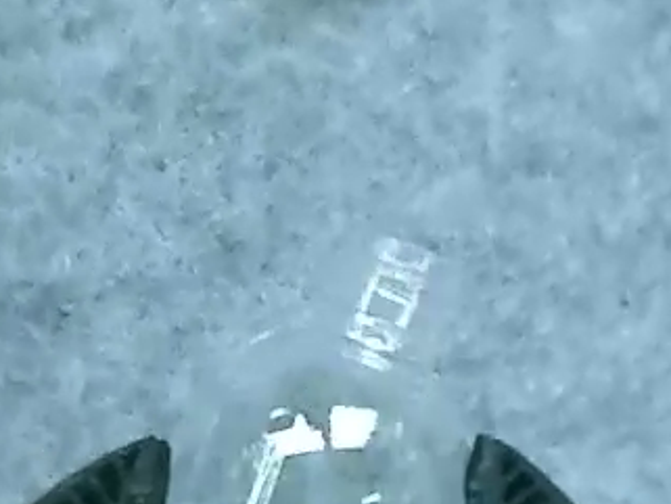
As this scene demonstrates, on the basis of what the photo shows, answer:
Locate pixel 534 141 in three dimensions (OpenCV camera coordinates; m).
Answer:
(0.032, -0.018, 0.155)

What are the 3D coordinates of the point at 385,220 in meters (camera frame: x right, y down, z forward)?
(0.008, -0.005, 0.151)

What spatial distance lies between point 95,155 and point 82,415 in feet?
0.133

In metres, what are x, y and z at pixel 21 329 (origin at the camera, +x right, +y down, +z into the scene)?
(-0.049, 0.012, 0.144)

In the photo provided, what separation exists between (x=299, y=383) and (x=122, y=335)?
1.14 inches

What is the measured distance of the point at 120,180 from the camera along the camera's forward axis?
0.147 metres

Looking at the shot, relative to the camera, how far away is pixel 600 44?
0.515ft

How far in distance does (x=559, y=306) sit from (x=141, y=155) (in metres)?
0.071

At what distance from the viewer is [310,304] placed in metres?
0.149

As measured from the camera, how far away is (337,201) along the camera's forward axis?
15.1 cm

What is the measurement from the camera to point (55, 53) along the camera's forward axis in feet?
0.483

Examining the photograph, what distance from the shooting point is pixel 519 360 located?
0.501ft

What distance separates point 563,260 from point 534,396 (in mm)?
22

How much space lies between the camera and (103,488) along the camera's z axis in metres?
0.109

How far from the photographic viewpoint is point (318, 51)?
0.498 feet

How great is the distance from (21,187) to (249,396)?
0.159 feet

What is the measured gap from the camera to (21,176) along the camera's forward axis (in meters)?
0.145

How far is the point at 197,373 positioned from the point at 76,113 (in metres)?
0.045
